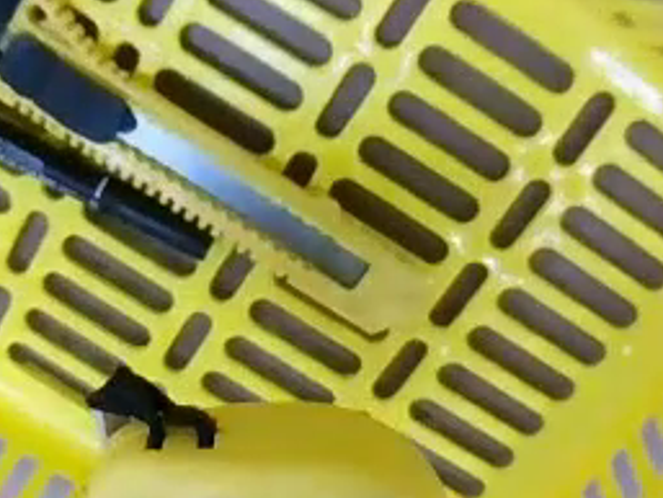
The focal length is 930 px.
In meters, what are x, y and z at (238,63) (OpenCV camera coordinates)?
(-0.023, -0.047, 0.234)

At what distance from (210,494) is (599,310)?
16.1cm

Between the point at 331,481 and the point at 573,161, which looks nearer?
the point at 331,481

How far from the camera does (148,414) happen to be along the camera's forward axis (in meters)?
0.124

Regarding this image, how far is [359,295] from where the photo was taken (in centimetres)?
24.3

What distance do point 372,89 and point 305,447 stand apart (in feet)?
0.424

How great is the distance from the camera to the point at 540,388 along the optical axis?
0.257 meters

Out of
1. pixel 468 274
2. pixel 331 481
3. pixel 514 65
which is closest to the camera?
pixel 331 481

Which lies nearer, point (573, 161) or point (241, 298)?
point (573, 161)

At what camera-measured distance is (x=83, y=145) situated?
232 mm

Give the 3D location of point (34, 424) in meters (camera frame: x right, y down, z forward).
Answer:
(-0.091, 0.054, 0.274)

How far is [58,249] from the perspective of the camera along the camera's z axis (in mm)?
254

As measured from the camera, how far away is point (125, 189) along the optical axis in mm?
237

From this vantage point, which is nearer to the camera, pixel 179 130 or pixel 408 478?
pixel 408 478

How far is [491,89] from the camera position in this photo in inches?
9.01

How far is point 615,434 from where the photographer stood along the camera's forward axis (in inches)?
9.76

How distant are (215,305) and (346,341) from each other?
1.48 inches

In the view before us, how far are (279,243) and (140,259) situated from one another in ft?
0.138

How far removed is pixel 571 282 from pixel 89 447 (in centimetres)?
15.1

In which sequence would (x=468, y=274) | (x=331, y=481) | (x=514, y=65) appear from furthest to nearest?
(x=468, y=274) > (x=514, y=65) > (x=331, y=481)

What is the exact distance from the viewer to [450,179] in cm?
23.8

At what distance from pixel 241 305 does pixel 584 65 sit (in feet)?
0.364

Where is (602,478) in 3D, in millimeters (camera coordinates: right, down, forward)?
(74, 62, 243)
